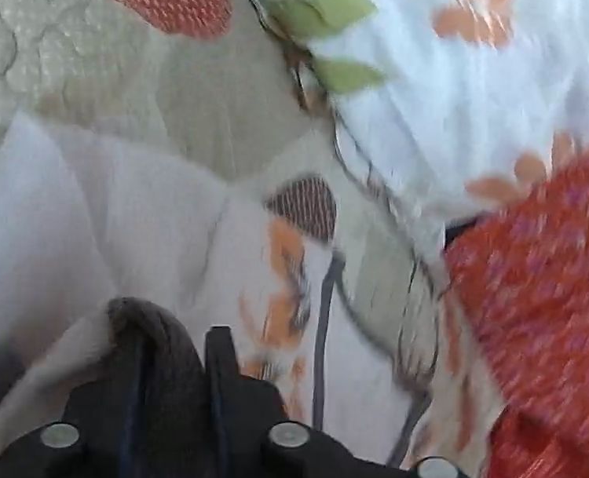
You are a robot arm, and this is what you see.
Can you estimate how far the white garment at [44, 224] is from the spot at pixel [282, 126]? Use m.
0.165 metres
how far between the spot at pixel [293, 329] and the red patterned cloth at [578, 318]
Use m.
0.529 metres
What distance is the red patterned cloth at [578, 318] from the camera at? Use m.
0.583 metres
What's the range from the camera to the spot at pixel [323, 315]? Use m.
0.269 metres
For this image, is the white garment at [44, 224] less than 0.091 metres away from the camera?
no
